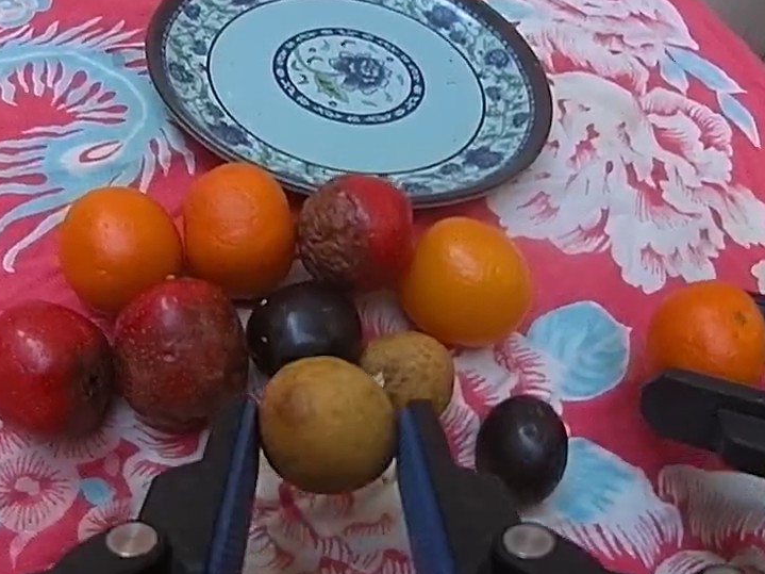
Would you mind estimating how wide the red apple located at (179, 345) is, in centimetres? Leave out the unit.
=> 2.8
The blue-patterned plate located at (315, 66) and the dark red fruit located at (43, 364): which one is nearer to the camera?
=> dark red fruit
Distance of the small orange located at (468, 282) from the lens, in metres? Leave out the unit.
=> 0.160
